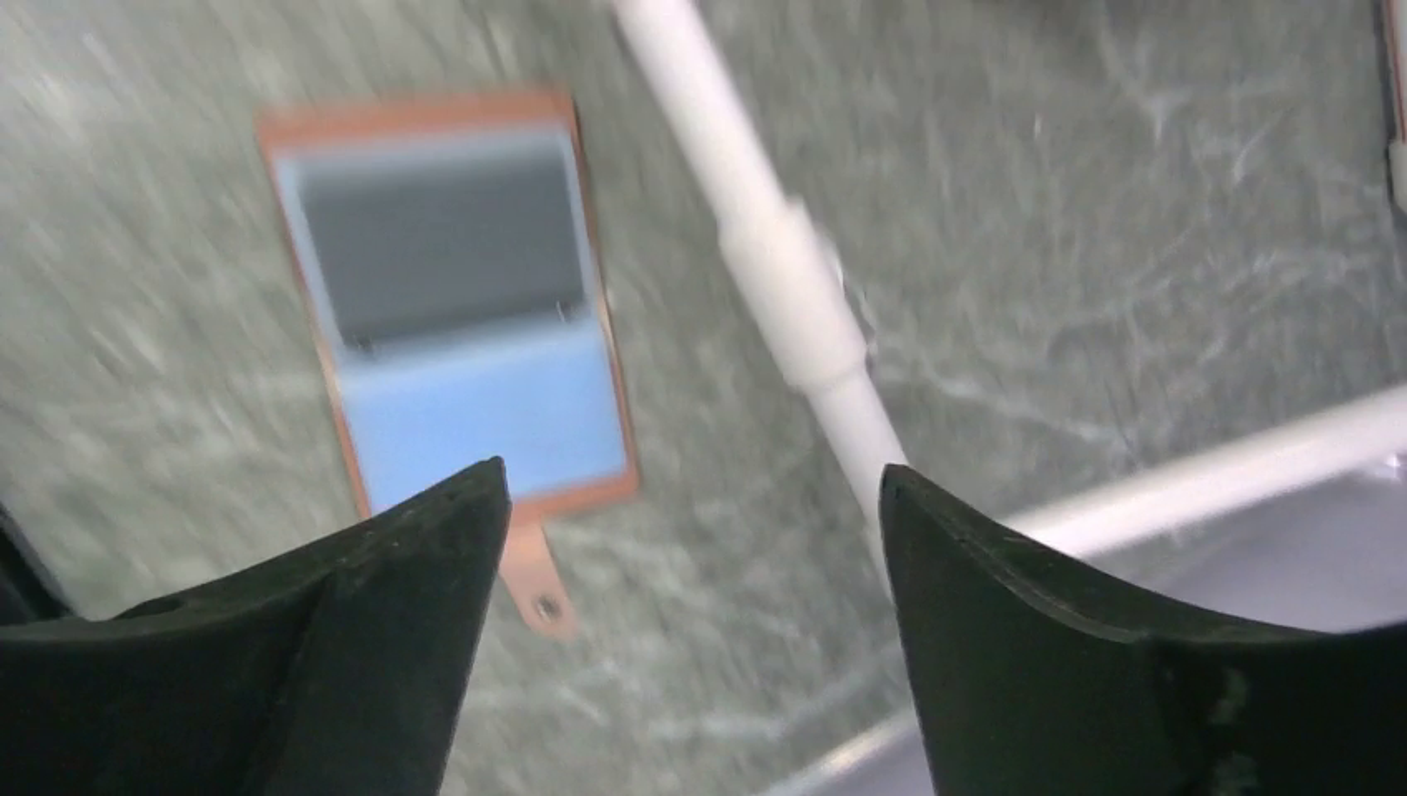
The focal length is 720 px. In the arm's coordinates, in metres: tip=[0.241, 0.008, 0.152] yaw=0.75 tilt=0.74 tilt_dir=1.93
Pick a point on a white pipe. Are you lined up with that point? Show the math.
White pipe: pixel (778, 257)
Where the gripper would land if lowered straight down: (580, 372)
Error right in the picture ≈ 0.060 m
Error up in the picture ≈ 0.045 m
Picture right, in the arm's axes = (cos(yaw), sin(yaw)) = (cos(0.75), sin(0.75)) = (0.732, 0.682)
Picture up, in the arm's axes = (-sin(yaw), cos(yaw)) = (-0.682, 0.732)
Move = error right × picture right + error up × picture up = 0.060 × (0.732, 0.682) + 0.045 × (-0.682, 0.732) = (0.013, 0.074) m
New position = tip + move = (0.241, 0.008) + (0.013, 0.074) = (0.254, 0.082) m
Distance to move = √(0.013² + 0.074²) = 0.075 m
Lined up (within 0.02 m)? 0.075 ≥ 0.02, so no
